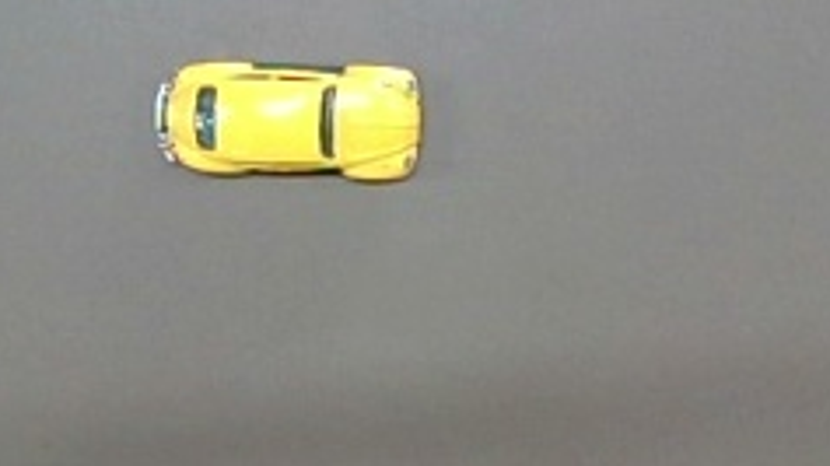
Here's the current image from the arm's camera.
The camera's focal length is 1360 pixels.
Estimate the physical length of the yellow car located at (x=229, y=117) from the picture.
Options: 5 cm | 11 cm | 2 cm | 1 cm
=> 11 cm
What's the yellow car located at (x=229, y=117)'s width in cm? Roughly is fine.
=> 4 cm
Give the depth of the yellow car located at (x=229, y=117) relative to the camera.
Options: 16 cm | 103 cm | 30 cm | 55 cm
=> 55 cm
